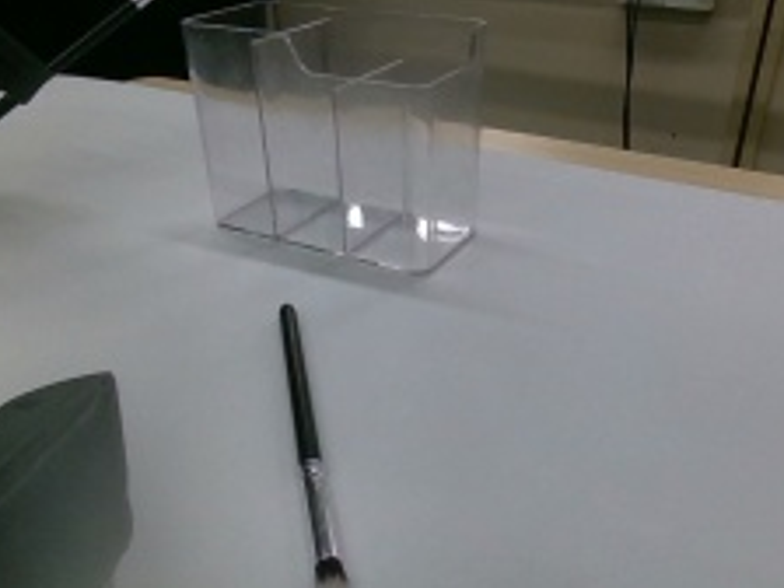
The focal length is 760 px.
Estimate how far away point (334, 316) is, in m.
0.32
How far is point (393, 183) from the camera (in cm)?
32.5
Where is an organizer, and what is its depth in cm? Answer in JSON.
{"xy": [337, 89], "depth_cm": 31.4}
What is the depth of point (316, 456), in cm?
23.7
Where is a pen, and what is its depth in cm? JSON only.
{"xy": [330, 579], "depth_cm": 19.6}
